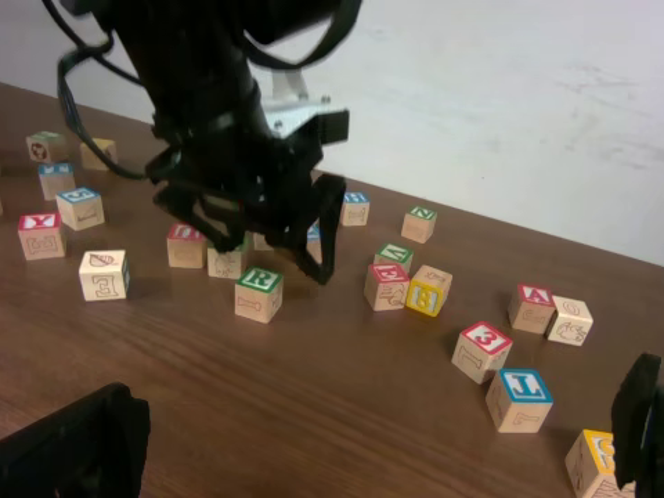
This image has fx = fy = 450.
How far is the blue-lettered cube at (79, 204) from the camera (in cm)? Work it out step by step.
Real size: about 3.8 cm
Opposite edges: (76, 190), (85, 228)
Size in the image = sqrt((85 - 76)^2 + (228 - 190)^2) = 39 px
Depth = focal length * real size / size in the image = 450 * 3.8 / 39 = 43.8 cm
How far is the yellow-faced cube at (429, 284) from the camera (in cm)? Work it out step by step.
Real size: about 4.2 cm
Opposite edges: (421, 312), (435, 269)
Size in the image = sqrt((435 - 421)^2 + (312 - 269)^2) = 45 px
Depth = focal length * real size / size in the image = 450 * 4.2 / 45 = 42.0 cm
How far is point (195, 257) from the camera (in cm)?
41.5
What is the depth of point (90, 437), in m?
0.075
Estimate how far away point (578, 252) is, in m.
0.566
